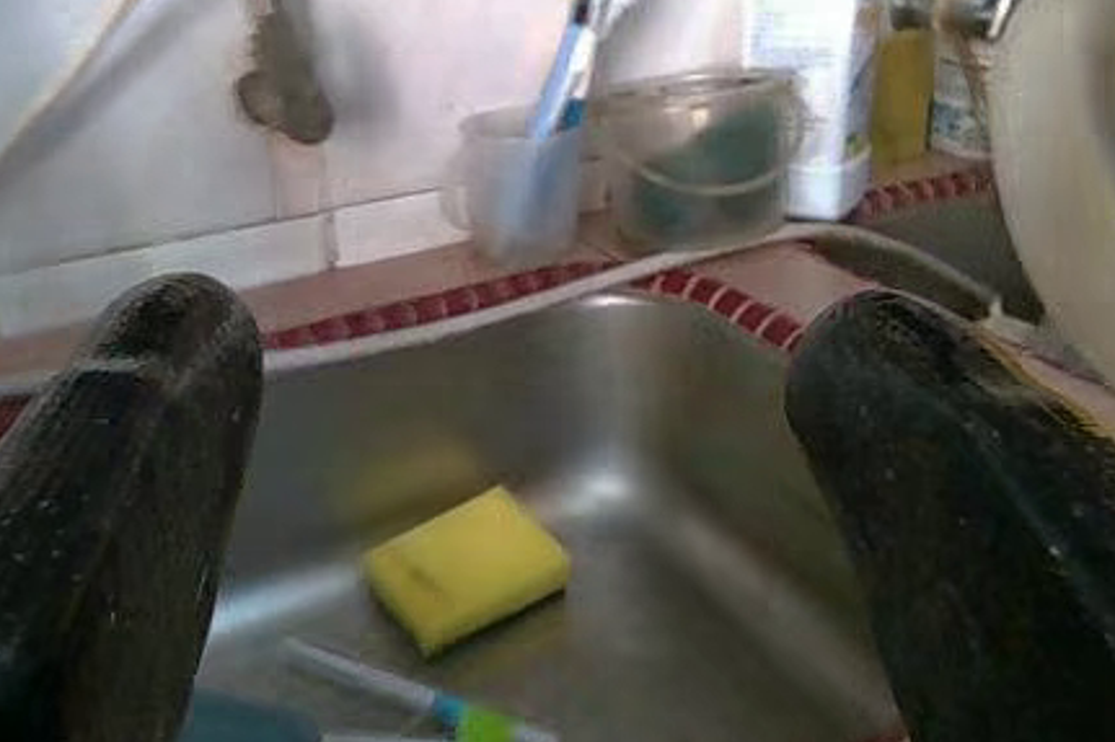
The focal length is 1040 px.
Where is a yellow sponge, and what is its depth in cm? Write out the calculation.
Pixel: (479, 564)
Edge pixels: (388, 609), (543, 531)
Apparent size = √((543 − 388)² + (609 − 531)²) = 174 px
Real size ≈ 9.5 cm
Distance = focal length × real size ÷ apparent size = 1040 × 9.5 ÷ 174 = 56.8 cm
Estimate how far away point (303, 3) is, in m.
0.566
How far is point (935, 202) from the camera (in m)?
0.700
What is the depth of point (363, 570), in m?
0.575
